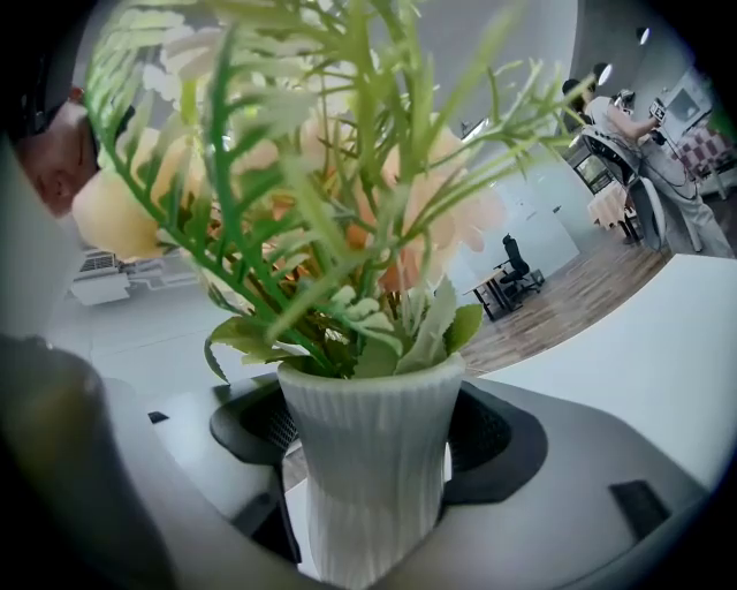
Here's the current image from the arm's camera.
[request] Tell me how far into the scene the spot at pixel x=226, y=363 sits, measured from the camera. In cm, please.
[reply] Approx. 217.8 centimeters.
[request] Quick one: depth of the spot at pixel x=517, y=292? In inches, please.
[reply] Approx. 115.6 inches.
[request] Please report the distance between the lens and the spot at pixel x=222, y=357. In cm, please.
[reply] Approx. 218.6 centimeters.
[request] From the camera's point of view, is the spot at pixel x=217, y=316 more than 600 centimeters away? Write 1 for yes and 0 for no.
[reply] 0
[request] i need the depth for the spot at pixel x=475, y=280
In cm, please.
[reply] Approx. 363.4 centimeters.
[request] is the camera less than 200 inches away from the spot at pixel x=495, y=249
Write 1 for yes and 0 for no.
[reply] 1
